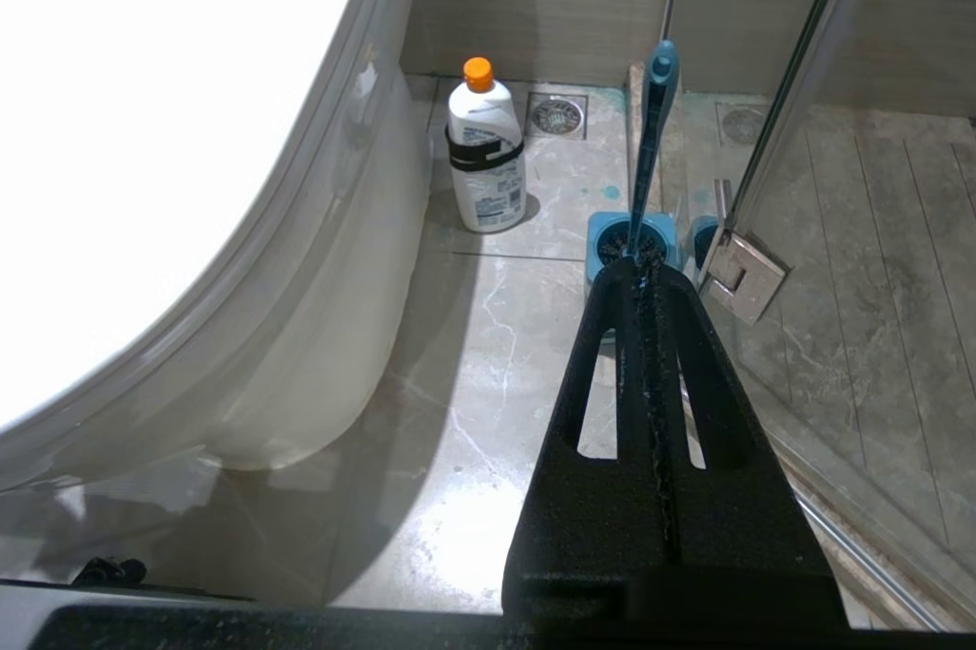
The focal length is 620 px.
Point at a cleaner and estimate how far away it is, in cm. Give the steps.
Position in the image: (482, 125)
Endpoints: (449, 149), (522, 139)
Apparent span = √((522 - 449)² + (149 - 139)²) = 74 px
Real span ≈ 8.2 cm
Distance = focal length × real span / apparent span = 620 × 8.2 / 74 = 68.7 cm
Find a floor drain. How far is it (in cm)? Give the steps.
Position in the image: (558, 116)
Endpoints: (529, 114), (583, 117)
Apparent span = √((583 - 529)² + (117 - 114)²) = 54 px
Real span ≈ 7.7 cm
Distance = focal length × real span / apparent span = 620 × 7.7 / 54 = 88.4 cm
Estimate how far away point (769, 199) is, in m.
0.442
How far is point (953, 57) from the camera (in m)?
0.298
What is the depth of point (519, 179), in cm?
73.4
